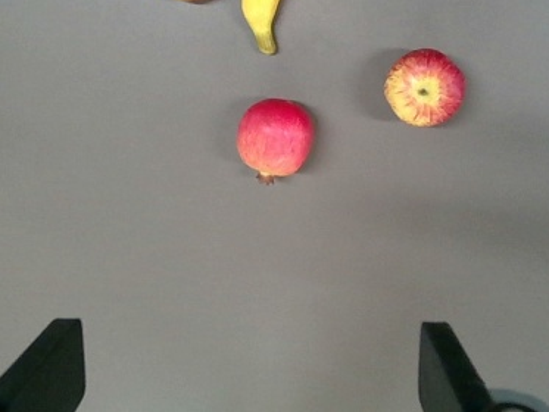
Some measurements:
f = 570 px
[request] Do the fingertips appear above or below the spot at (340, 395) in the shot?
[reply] Above.
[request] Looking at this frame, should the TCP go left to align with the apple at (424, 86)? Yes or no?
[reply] No.
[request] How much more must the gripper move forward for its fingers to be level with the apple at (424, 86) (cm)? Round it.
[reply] Approximately 37 cm.
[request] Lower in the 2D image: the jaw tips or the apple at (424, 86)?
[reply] The jaw tips.
